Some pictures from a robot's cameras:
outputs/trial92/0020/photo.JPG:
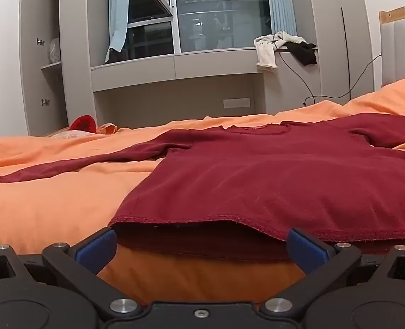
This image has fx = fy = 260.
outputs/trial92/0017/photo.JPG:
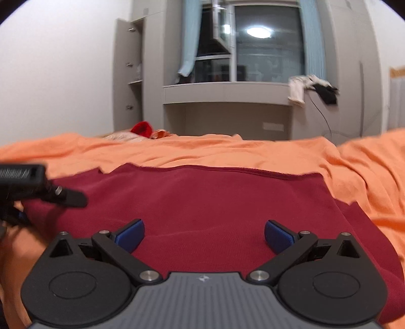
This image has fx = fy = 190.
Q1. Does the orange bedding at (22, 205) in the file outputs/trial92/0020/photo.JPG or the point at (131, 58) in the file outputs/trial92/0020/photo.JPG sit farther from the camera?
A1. The point at (131, 58) in the file outputs/trial92/0020/photo.JPG.

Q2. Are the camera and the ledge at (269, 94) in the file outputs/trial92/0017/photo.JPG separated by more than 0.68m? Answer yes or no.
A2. Yes.

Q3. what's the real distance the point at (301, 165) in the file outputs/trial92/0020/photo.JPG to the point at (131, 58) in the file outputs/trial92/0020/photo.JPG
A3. Roughly 2.74m.

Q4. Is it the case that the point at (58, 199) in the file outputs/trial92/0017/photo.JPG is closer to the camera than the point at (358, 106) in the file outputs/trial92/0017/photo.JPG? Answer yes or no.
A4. Yes.

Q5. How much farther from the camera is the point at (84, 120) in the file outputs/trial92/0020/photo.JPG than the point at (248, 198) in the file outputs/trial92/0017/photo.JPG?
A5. 1.15m.

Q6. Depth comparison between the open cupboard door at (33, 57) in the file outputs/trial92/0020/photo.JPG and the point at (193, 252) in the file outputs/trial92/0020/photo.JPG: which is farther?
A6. The open cupboard door at (33, 57) in the file outputs/trial92/0020/photo.JPG.

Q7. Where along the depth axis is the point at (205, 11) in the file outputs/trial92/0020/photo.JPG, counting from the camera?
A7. Roughly 2.56m.

